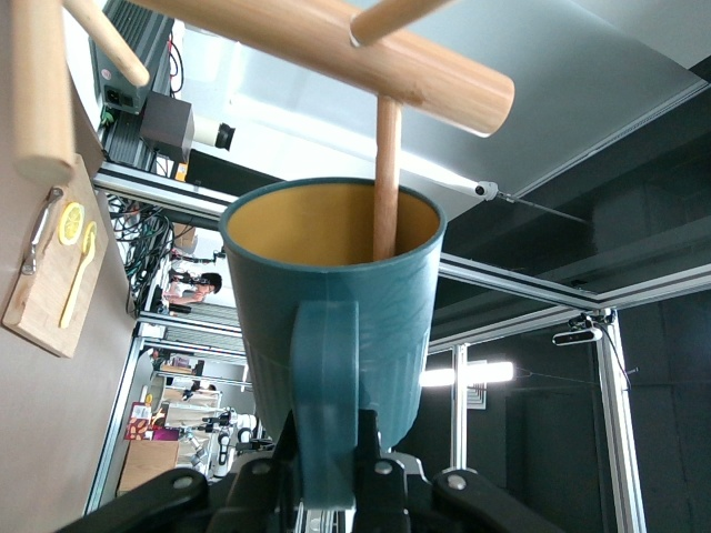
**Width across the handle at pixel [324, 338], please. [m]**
about 0.017 m

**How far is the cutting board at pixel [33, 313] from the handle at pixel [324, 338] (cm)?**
about 58.0 cm

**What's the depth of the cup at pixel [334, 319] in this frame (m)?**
about 0.117 m

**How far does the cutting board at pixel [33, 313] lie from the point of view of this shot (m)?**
about 0.534 m

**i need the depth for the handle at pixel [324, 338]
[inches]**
about 4.5 in

